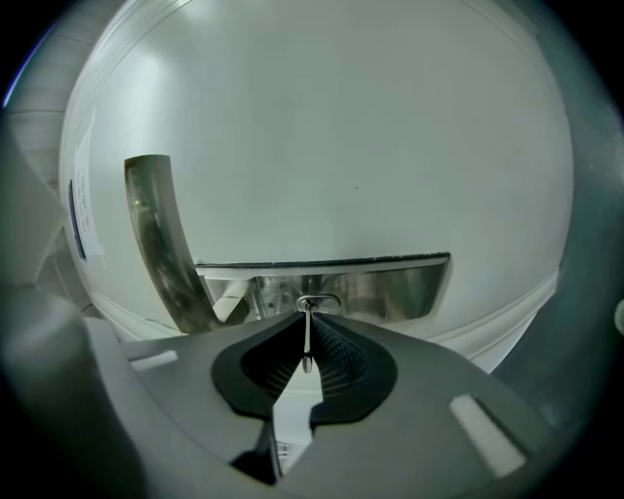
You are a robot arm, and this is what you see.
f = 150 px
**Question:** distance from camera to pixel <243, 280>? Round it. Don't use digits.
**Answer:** twelve centimetres

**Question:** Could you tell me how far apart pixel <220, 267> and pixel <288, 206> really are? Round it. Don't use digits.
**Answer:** eight centimetres

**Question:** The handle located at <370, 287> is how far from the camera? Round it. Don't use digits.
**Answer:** twelve centimetres

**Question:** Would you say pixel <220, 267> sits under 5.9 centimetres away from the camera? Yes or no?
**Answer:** no

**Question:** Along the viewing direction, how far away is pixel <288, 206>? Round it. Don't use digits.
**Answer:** ten centimetres

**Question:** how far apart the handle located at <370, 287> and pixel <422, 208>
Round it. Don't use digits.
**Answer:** eight centimetres

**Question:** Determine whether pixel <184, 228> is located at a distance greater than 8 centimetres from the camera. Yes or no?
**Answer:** yes

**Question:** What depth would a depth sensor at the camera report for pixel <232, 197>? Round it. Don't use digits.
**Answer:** ten centimetres

